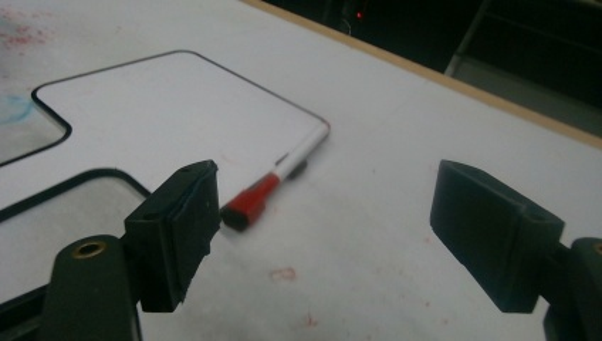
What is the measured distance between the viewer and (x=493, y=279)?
0.249ft

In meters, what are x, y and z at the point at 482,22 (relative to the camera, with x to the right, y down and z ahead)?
(0.811, -0.662, 1.368)

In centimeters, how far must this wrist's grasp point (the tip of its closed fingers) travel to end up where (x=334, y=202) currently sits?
10.5

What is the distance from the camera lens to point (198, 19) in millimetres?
433

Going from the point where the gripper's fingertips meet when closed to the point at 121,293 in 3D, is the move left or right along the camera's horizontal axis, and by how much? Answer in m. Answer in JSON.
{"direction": "left", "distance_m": 0.039}

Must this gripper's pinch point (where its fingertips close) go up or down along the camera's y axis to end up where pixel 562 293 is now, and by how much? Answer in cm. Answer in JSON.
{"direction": "down", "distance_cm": 1.8}

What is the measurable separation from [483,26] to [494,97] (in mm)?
1220

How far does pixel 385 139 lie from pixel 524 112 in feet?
0.821

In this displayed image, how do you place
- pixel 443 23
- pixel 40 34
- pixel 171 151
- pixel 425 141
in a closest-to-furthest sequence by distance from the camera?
pixel 171 151
pixel 425 141
pixel 40 34
pixel 443 23

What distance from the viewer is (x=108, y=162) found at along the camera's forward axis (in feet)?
0.666

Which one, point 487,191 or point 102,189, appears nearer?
point 487,191

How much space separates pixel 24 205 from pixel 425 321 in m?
0.226

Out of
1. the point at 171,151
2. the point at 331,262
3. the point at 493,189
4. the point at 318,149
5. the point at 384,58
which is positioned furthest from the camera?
the point at 384,58

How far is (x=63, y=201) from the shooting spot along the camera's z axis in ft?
0.585

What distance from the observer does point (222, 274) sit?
6.39 inches

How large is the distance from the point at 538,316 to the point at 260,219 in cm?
17.1

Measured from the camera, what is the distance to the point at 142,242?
0.066 metres

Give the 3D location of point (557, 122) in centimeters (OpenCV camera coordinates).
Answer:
(33.4, -6.1, 39.8)

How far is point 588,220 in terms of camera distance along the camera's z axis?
0.812 ft

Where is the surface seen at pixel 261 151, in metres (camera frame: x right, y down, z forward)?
(-0.030, -0.014, 0.237)

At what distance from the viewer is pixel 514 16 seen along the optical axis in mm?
1294

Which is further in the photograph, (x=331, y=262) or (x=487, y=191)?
(x=331, y=262)

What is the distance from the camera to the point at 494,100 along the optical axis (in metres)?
0.419

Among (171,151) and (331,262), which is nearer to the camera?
(331,262)

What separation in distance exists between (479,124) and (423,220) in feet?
0.608

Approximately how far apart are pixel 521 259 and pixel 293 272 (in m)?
0.121

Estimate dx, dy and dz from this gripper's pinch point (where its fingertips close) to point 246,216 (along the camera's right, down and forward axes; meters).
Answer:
(-0.040, 0.020, 0.066)
